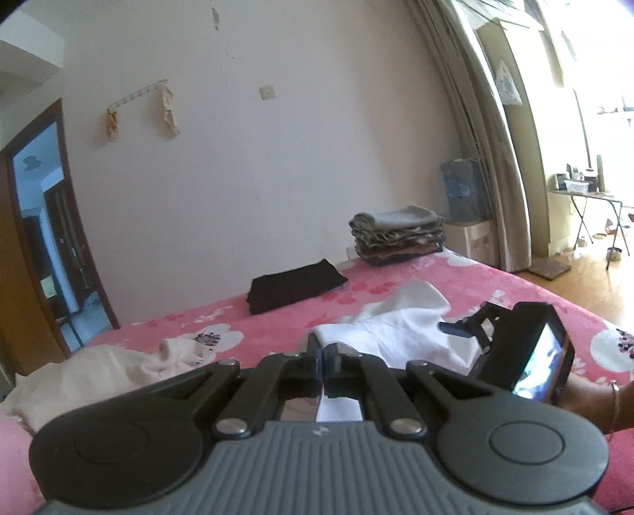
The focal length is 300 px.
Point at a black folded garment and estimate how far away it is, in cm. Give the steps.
Pixel: (295, 285)
Endpoints: (246, 299), (337, 271)
Apparent size = √((337 − 246)² + (299 − 271)²) = 95 px
Physical size ≈ 30.6 cm
Depth = focal length × physical size / apparent size = 300 × 30.6 / 95 = 96.6 cm
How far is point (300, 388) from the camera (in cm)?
9.6
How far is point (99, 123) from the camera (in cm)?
145.3
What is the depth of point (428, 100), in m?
1.68
